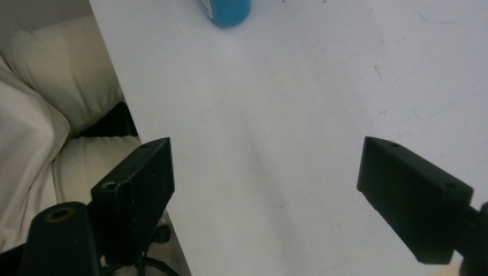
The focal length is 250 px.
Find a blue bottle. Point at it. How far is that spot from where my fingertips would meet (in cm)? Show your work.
Where the fingertips would meet: at (263, 152), depth ≈ 11.2 cm
Blue bottle: at (226, 12), depth ≈ 22.7 cm
Forward = object depth - fingertip depth = 22.7 - 11.2 = 11.5 cm
Right of the fingertips ≈ -2.5 cm
Down from the fingertips ≈ -12.1 cm
Straight-line distance = √(forward² + right² + down²) = √(11.5² + (-2.5)² + (-12.1)²) = 16.9 cm
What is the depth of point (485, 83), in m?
0.236
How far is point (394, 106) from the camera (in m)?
0.237
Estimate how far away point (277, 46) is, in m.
0.250
